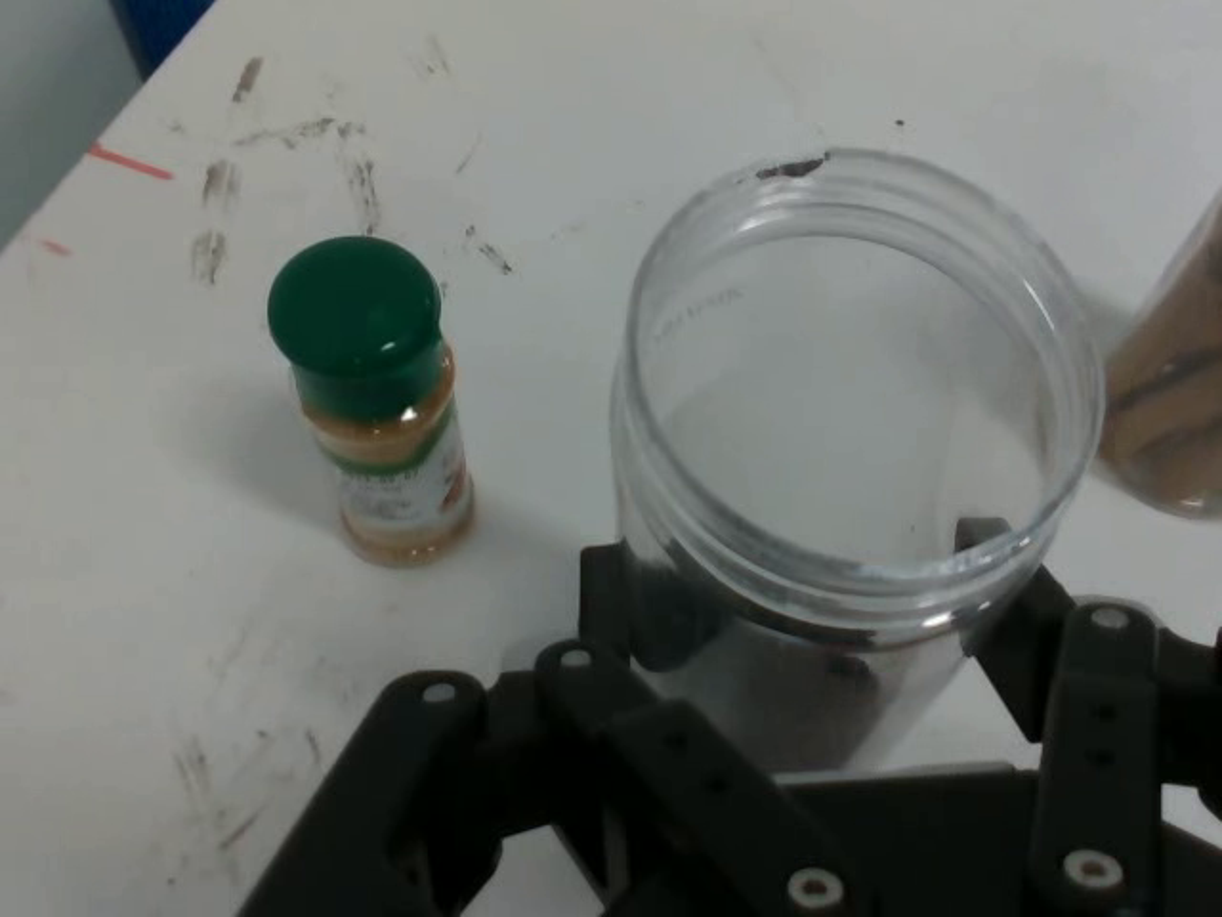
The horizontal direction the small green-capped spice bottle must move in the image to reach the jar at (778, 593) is right.
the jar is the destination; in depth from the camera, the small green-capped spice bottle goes closer
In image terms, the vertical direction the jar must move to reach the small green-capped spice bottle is up.
